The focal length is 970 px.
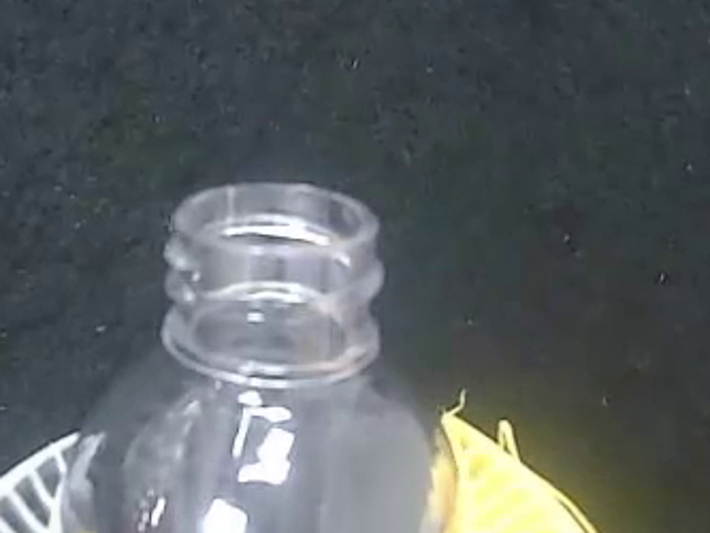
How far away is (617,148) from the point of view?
0.24 metres

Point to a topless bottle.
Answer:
(271, 325)

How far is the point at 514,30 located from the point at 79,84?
4.09 inches

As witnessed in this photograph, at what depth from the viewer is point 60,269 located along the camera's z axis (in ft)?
0.61

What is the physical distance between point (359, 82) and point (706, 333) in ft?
0.31

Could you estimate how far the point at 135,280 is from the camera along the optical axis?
0.19m

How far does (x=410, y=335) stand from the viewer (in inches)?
8.04

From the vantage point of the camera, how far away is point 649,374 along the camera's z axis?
217 millimetres

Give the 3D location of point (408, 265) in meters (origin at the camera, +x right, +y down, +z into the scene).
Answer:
(0.011, 0.000, 0.210)

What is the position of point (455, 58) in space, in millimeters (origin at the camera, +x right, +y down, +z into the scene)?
(23, -48, 231)

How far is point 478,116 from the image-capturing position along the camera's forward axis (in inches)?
8.97

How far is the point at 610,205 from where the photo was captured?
0.23 meters

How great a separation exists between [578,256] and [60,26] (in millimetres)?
124

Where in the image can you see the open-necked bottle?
(256, 529)

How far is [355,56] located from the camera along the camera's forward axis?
0.22m

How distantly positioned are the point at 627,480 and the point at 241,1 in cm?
13.3
